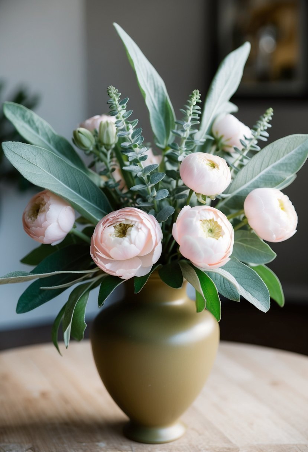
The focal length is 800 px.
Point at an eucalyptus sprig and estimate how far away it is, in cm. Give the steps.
Location: (253, 141)
Opposite edges: (231, 173), (272, 110)
Apparent size = sqrt((272 - 231)^2 + (173 - 110)^2) = 75 px
Actual size ≈ 8.6 cm
Depth = focal length * actual size / apparent size = 800 * 8.6 / 75 = 91.7 cm
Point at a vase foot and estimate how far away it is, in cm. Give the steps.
Location: (154, 433)
Opposite edges: (124, 433), (184, 432)
Apparent size = sqrt((184 - 124)^2 + (433 - 432)^2) = 60 px
Actual size ≈ 7.1 cm
Depth = focal length * actual size / apparent size = 800 * 7.1 / 60 = 94.7 cm
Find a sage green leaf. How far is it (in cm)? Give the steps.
Location: (150, 90)
Opposite edges: (116, 23), (168, 140)
Apparent size = sqrt((168 - 116)^2 + (140 - 23)^2) = 128 px
Actual size ≈ 15.1 cm
Depth = focal length * actual size / apparent size = 800 * 15.1 / 128 = 94.4 cm
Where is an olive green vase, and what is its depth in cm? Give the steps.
Location: (154, 357)
Opposite edges: (153, 442), (155, 271)
Apparent size = sqrt((155 - 153)^2 + (442 - 271)^2) = 171 px
Actual size ≈ 19.5 cm
Depth = focal length * actual size / apparent size = 800 * 19.5 / 171 = 91.2 cm
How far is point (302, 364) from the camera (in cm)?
118.2
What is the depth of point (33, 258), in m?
0.990
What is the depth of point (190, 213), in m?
0.826
